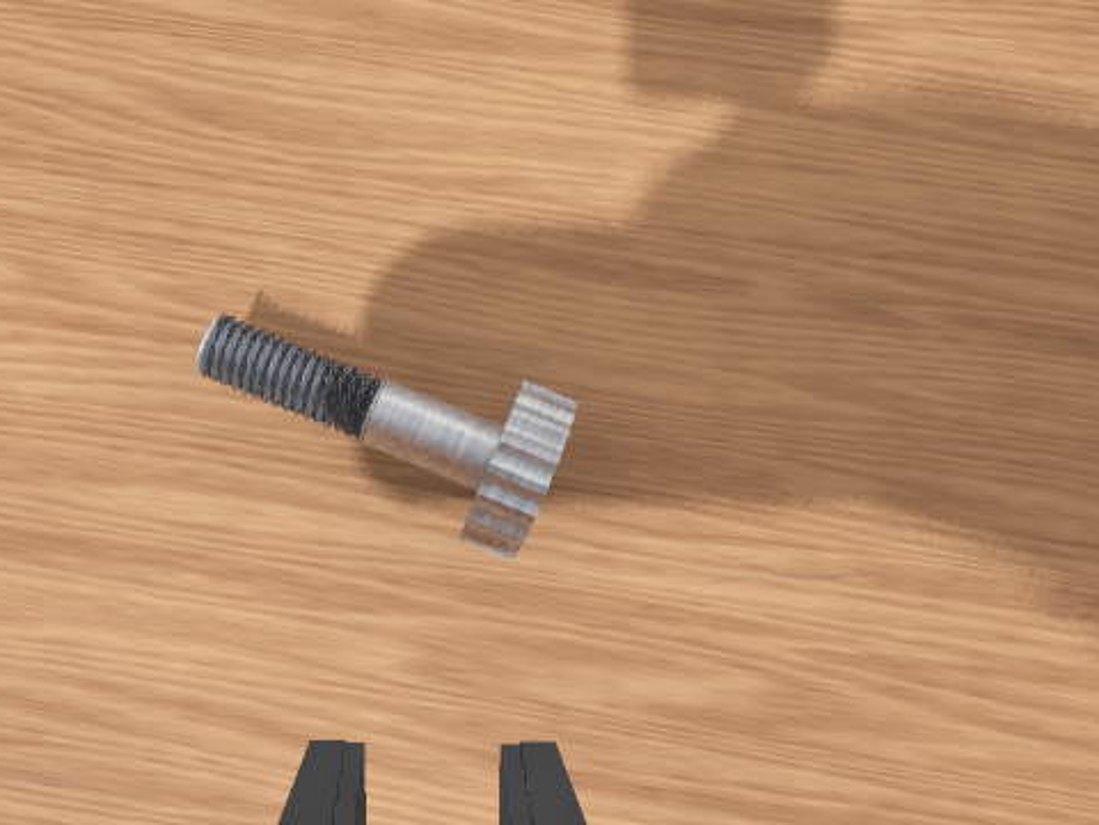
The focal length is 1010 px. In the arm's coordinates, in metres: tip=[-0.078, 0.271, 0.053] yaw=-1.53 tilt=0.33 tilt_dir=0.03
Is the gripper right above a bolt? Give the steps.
Bolt: pixel (408, 425)
Spot straight below the gripper: (430, 690)
Error right in the picture ≈ -0.005 m
Error up in the picture ≈ 0.059 m
Picture right, in the arm's axes = (cos(yaw), sin(yaw)) = (cos(-1.53), sin(-1.53)) = (0.041, -0.999)
Picture up, in the arm's axes = (-sin(yaw), cos(yaw)) = (0.999, 0.041)
Move = error right × picture right + error up × picture up = -0.005 × (0.041, -0.999) + 0.059 × (0.999, 0.041) = (0.059, 0.007) m
New position = tip + move = (-0.078, 0.271) + (0.059, 0.007) = (-0.019, 0.278) m
Distance to move = √(0.059² + 0.007²) = 0.059 m
Lined up (within 0.02 m)? 0.059 ≥ 0.02, so no
